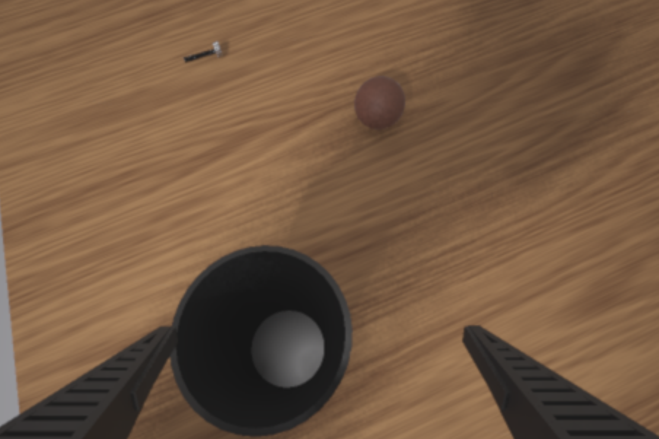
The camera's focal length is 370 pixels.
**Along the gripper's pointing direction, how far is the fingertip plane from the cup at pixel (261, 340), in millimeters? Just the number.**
111

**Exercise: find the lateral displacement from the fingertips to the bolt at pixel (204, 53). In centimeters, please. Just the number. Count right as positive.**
-11.2

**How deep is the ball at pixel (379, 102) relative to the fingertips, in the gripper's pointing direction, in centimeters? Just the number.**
20.2

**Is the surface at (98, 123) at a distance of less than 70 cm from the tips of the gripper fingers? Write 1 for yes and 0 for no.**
1

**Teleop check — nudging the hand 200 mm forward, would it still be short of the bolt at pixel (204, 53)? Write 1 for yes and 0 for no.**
1

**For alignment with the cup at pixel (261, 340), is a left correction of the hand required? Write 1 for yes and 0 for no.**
1

